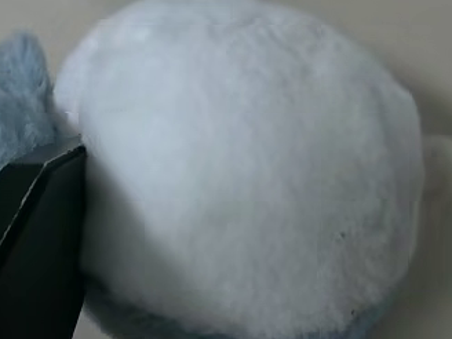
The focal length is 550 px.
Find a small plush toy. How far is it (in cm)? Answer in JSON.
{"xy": [233, 189], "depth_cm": 7.9}
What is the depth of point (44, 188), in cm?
7.2
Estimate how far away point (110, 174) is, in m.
0.08
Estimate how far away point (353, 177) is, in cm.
8.2
